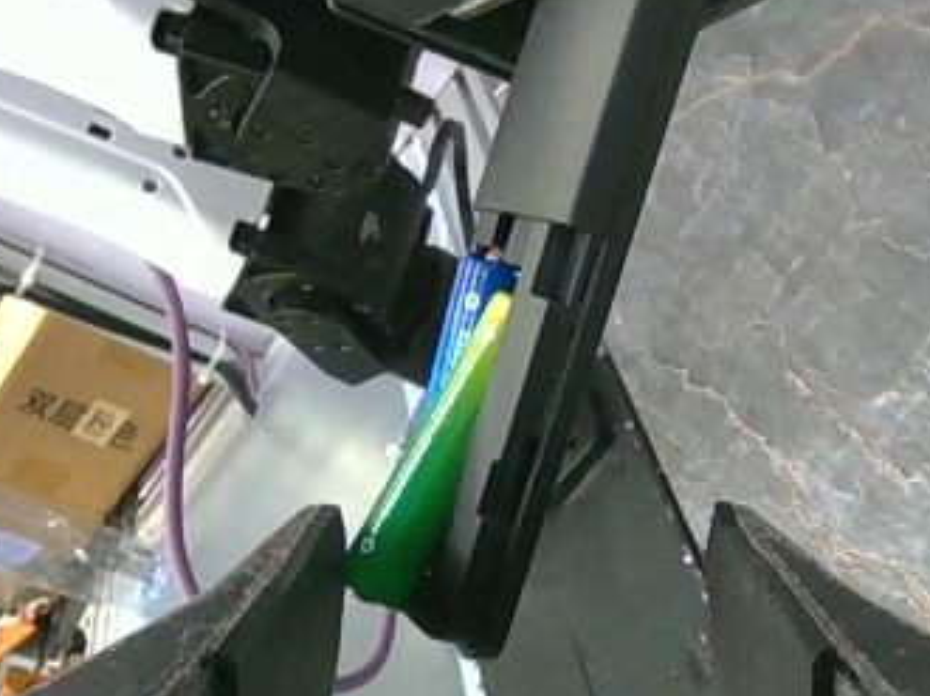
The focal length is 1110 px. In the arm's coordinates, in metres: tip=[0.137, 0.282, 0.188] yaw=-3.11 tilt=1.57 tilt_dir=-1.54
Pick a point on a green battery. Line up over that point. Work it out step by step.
Green battery: pixel (395, 545)
Going straight down, the gripper lands at: (522, 528)
Gap right in the image ~ -0.005 m
Gap up in the image ~ -0.007 m
Image right, in the arm's axes = (cos(yaw), sin(yaw)) = (cos(-3.11), sin(-3.11)) = (-1.000, -0.032)
Image up, in the arm's axes = (-sin(yaw), cos(yaw)) = (0.032, -1.000)
Move = gap right * image right + gap up * image up = -0.005 * (-1.000, -0.032) + (-0.007) * (0.032, -1.000) = (0.005, 0.007) m
New position = tip + move = (0.137, 0.282) + (0.005, 0.007) = (0.142, 0.289) m
Length of the move = sqrt(0.005**2 + 0.007**2) = 0.009 m
Lined up before the move (within 0.02 m)? 0.009 < 0.02, so yes
